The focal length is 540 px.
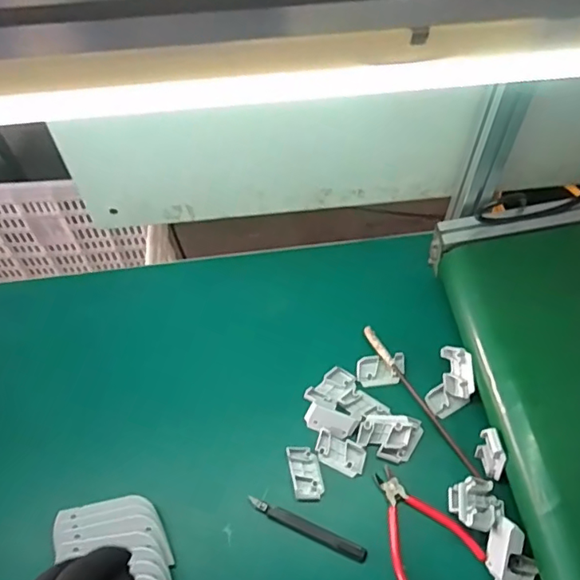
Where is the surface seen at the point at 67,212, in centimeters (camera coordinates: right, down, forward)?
(-48.6, -16.5, 122.6)

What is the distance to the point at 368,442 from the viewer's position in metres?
0.651

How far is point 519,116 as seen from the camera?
2.174ft

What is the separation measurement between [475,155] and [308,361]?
40.6 centimetres

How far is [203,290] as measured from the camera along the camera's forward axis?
2.800ft

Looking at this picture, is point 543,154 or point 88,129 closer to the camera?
point 88,129

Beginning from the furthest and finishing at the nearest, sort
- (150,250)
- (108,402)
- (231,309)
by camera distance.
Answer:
(150,250) > (231,309) > (108,402)

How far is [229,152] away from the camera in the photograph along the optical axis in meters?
0.757

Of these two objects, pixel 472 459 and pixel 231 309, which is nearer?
pixel 472 459

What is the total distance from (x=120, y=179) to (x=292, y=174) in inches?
9.25

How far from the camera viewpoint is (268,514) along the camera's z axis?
0.614 m

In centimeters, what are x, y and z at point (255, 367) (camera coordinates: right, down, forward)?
(-5.6, 13.0, 88.7)

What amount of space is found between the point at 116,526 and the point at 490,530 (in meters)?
0.426

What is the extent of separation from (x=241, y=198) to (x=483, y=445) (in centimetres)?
48.1

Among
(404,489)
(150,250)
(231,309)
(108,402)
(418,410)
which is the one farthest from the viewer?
(150,250)

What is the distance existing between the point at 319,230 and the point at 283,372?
0.859m

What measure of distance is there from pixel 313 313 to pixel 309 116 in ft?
1.006

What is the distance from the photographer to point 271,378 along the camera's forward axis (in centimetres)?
89.2

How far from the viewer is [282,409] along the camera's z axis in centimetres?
88.6

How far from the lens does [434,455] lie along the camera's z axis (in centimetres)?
64.8

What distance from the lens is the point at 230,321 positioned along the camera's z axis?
2.874ft

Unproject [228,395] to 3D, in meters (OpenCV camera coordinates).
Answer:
(-0.100, 0.173, 0.870)

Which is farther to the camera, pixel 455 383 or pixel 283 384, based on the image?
pixel 283 384
